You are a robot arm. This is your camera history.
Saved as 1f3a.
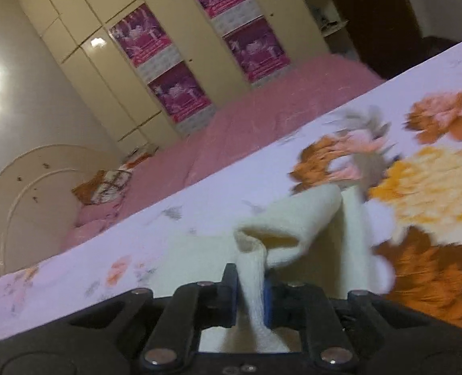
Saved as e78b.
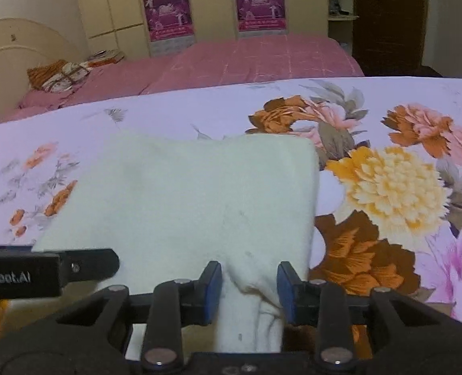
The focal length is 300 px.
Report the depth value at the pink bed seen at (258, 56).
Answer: 1.45 meters
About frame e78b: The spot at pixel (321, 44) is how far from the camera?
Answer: 1.61 meters
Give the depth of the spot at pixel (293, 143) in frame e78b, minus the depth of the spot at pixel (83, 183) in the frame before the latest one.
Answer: -1.76 meters
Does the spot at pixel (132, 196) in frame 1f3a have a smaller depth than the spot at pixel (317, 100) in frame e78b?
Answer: no
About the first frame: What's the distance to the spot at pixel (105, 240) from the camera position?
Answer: 0.58 meters
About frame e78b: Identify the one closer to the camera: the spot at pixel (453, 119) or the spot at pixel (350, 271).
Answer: the spot at pixel (350, 271)
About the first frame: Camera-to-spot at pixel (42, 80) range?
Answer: 2.04 meters
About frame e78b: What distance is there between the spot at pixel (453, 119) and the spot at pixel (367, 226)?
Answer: 0.25 meters
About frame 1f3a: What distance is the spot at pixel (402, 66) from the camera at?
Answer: 2.32 meters
